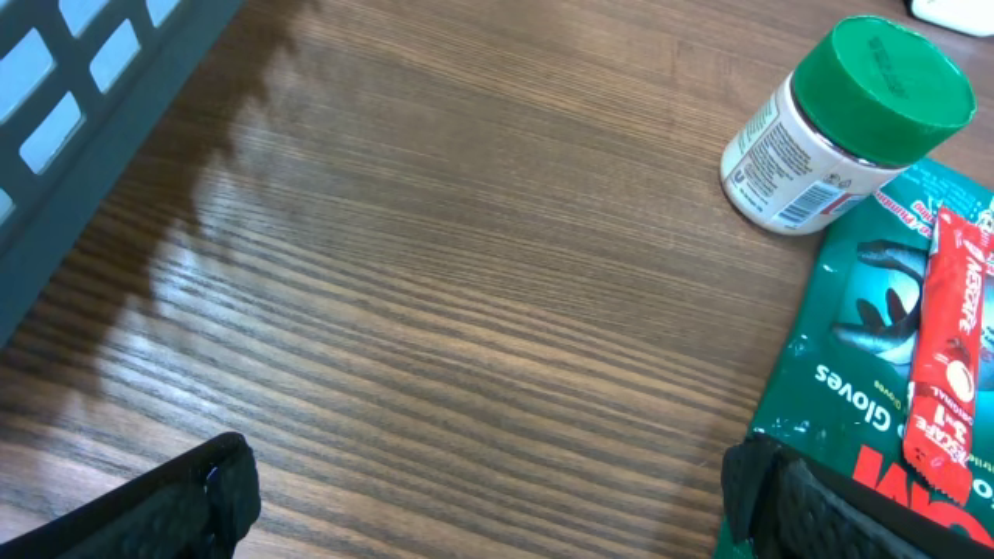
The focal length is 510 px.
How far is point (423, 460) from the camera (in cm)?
18.3
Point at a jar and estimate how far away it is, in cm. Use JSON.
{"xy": [875, 100], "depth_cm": 19.5}
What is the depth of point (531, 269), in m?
0.228
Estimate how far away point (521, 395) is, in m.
0.201
